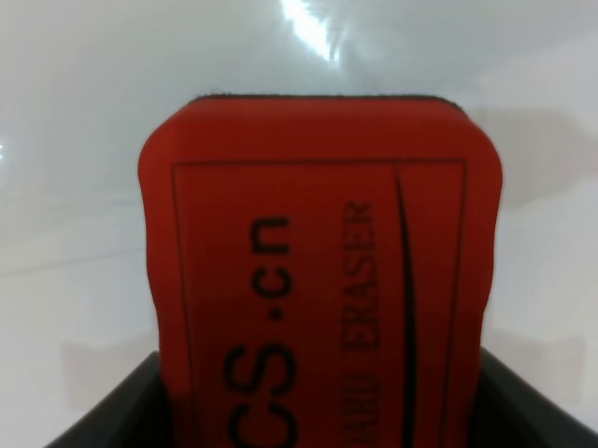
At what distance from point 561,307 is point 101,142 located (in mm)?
153

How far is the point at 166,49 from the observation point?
166mm

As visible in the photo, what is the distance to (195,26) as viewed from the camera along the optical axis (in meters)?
0.164

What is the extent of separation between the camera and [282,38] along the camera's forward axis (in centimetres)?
16.5

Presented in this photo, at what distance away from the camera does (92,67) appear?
0.168m

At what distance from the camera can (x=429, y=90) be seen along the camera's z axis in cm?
16.7

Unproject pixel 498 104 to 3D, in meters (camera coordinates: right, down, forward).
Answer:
(0.059, -0.034, 0.168)

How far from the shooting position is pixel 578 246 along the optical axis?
179 mm

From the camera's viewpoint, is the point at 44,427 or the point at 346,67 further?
the point at 44,427

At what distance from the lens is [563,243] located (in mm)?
178

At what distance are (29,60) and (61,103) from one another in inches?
0.58

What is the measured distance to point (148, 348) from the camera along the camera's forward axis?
0.191 metres

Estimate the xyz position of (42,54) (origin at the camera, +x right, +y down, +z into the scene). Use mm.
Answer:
(-74, -49, 167)

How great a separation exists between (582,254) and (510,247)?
0.074ft

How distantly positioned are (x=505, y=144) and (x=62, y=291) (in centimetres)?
14.7

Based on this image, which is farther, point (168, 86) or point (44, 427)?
point (44, 427)
